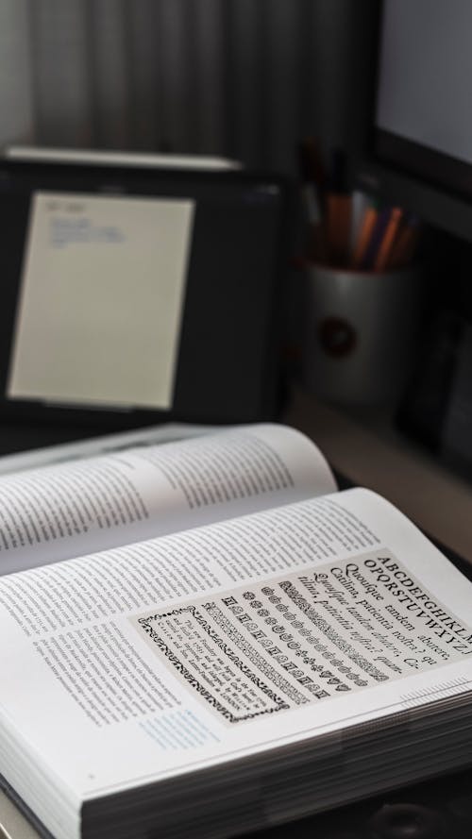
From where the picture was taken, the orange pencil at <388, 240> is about 4.4 feet away.
